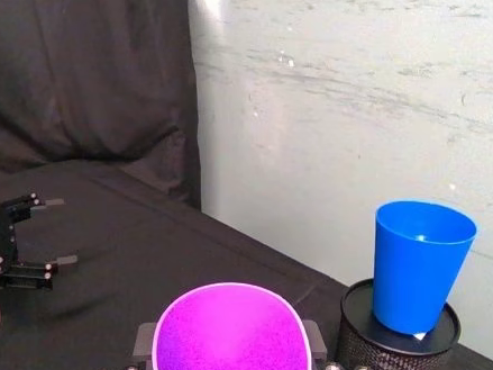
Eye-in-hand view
[request] Could you tell me how long the blue cup located at x=410, y=223 is in the real world (cm)?
[reply] 9.3 cm
[request] From where the camera stands, is the purple cup located at x=230, y=348 or the blue cup located at x=410, y=223 closer?
[reply] The purple cup
